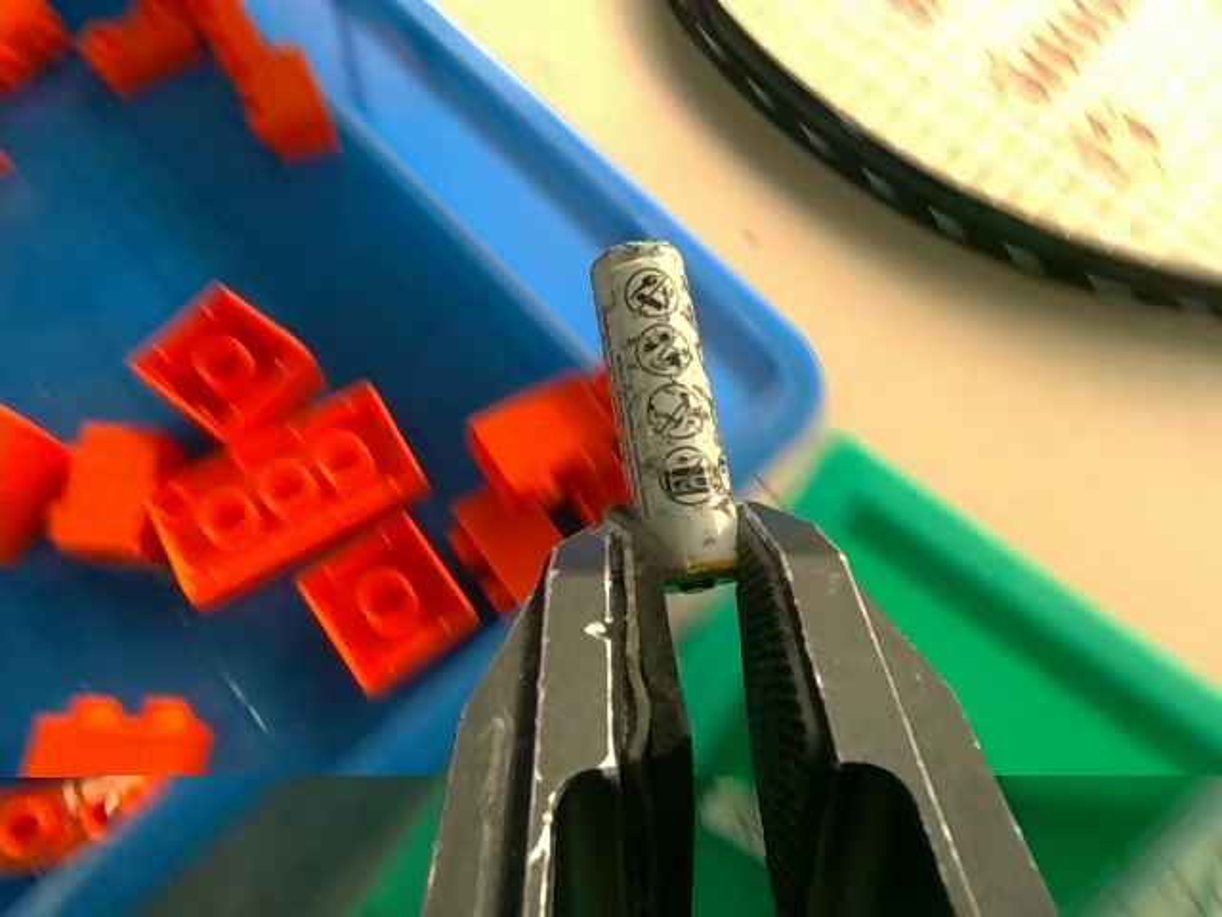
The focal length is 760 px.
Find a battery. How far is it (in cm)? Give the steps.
Position in the image: (673, 449)
Endpoints: (617, 425), (712, 404)
Span in the image = sqrt((712 - 617)^2 + (425 - 404)^2) = 97 px
True span: about 1.3 cm
Depth = focal length * true span / span in the image = 760 * 1.3 / 97 = 10.2 cm
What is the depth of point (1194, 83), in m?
0.267
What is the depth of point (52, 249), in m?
0.215
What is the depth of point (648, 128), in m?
0.251
